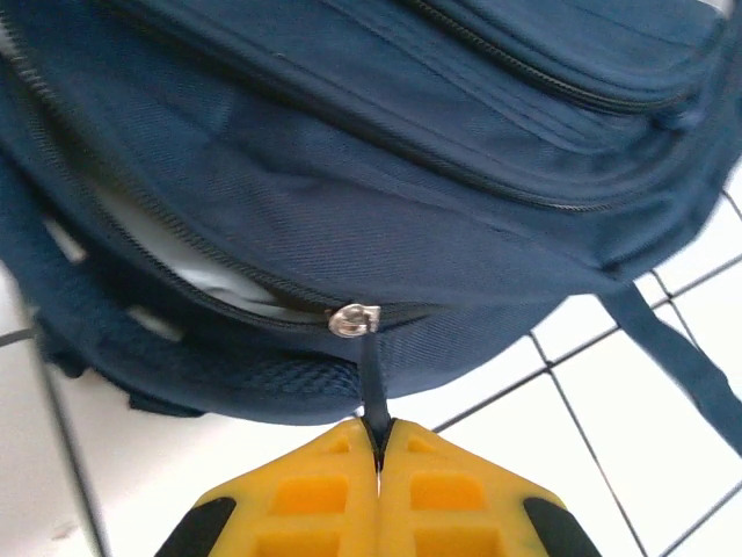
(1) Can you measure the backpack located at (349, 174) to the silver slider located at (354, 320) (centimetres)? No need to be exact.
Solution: 3
